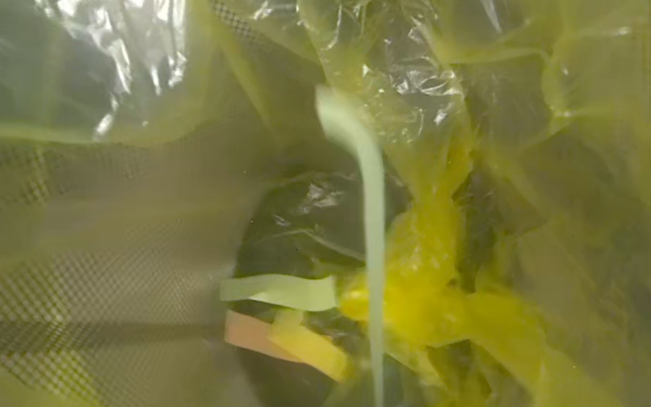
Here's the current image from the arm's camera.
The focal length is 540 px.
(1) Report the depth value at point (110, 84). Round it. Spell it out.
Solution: eighteen centimetres
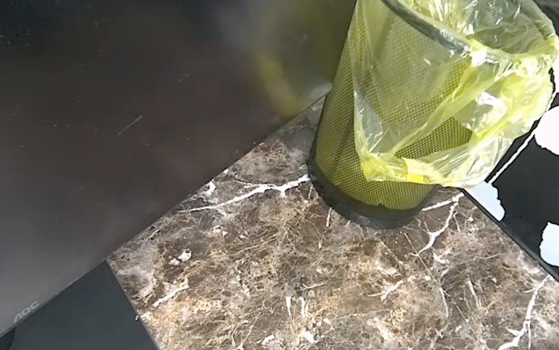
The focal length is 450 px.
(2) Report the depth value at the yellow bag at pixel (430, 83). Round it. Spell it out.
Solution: forty-three centimetres
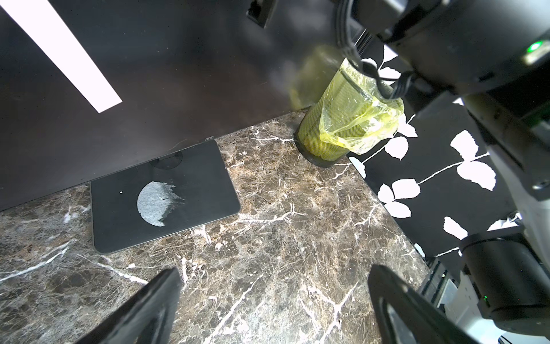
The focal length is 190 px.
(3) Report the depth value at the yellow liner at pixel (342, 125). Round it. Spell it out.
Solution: fifty-two centimetres
